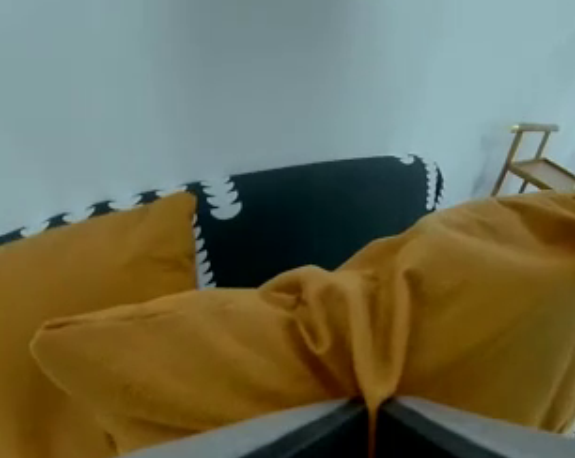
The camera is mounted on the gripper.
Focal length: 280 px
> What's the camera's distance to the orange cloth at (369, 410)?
8.9 cm
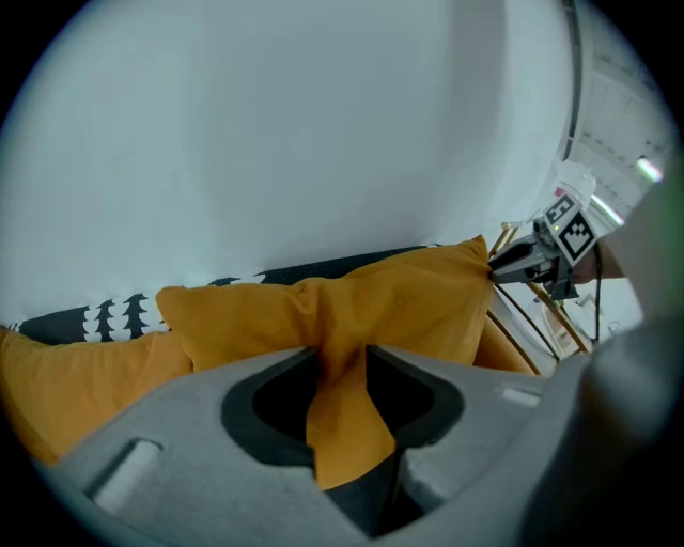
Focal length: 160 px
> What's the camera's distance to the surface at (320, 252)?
24.2 cm
